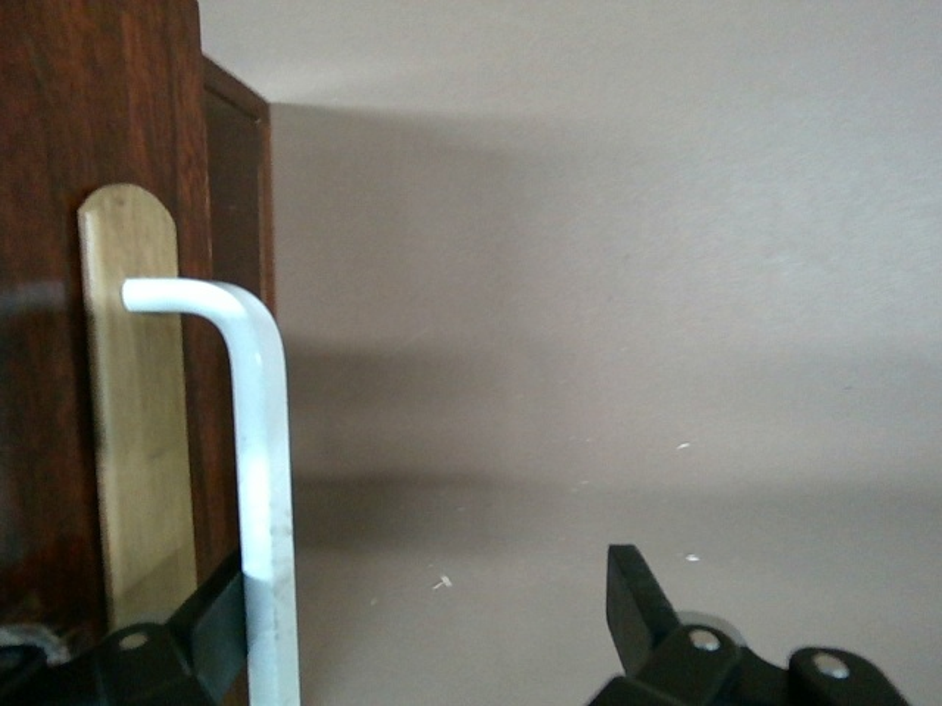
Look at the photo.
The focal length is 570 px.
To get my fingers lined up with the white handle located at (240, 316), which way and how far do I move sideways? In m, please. Best guess: 0.039 m left.
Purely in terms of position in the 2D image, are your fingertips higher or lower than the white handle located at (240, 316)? The fingertips are lower in the 2D image.
